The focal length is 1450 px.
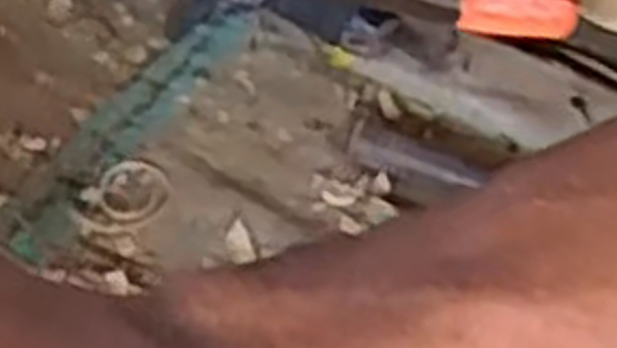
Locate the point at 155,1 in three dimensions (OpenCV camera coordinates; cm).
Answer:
(-9.1, -10.3, 87.3)

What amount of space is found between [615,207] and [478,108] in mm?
507

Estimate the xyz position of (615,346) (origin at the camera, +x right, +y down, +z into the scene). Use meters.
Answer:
(0.067, 0.038, 0.316)

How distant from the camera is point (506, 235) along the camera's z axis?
1.038ft

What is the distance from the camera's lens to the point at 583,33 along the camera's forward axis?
856 mm

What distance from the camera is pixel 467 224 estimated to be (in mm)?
320

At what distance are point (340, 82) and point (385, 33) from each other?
1.60 inches

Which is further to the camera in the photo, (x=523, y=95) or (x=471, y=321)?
(x=523, y=95)

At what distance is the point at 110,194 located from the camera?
0.78m

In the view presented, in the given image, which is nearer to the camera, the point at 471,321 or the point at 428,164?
the point at 471,321

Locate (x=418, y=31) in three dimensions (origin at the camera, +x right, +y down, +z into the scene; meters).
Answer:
(0.064, -0.083, 0.840)

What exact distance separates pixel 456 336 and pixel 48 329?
0.273 feet

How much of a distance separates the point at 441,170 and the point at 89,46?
0.23 metres

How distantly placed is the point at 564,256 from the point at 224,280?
0.241 ft

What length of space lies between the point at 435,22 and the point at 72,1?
21.9 cm

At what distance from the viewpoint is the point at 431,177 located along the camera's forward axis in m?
0.79

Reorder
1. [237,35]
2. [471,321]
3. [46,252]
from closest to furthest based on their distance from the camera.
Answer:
[471,321] → [46,252] → [237,35]

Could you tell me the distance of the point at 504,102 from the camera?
0.83 meters

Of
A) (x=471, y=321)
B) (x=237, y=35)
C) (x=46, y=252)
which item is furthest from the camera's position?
(x=237, y=35)

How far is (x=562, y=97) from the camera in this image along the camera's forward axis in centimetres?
83.2

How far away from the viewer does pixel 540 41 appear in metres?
0.84

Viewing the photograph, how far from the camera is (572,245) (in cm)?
31.5
